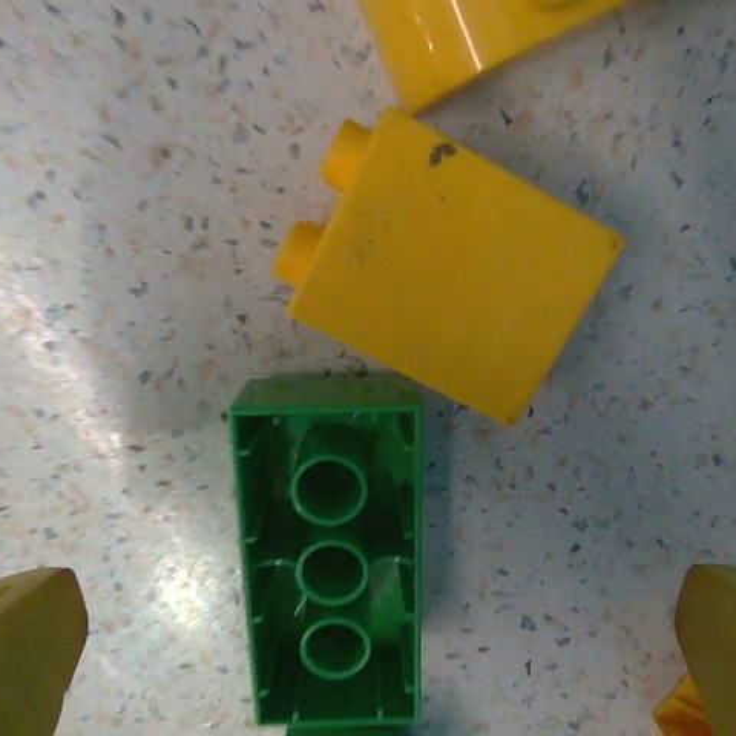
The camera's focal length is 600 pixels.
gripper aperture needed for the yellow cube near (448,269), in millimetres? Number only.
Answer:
38
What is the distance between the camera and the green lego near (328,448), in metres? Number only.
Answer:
0.104
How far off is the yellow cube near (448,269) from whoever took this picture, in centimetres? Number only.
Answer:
8.4
